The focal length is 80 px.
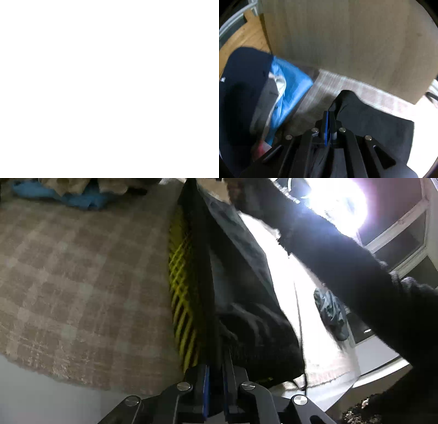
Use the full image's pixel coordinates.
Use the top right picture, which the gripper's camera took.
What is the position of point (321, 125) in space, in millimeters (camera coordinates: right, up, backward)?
(-8, -37, -84)

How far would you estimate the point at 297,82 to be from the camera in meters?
0.15

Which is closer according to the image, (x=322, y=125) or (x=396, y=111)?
(x=322, y=125)

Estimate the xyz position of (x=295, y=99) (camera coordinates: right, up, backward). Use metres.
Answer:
(-0.059, -0.015, -0.143)

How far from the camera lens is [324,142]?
2.41 inches

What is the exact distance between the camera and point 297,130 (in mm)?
167

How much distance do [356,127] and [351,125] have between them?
1.1cm

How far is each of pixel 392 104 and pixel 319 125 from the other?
206mm

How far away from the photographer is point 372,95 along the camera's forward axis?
20.1cm

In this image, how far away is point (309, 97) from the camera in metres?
0.22

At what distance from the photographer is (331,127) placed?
0.08 meters

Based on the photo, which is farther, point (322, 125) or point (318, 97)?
point (318, 97)

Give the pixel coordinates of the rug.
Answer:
(342,87)

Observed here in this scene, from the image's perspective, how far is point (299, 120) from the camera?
0.18m

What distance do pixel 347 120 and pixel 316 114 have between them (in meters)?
0.07

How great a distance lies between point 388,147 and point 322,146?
0.17 metres

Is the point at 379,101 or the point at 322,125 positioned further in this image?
the point at 379,101

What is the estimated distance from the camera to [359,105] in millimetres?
174
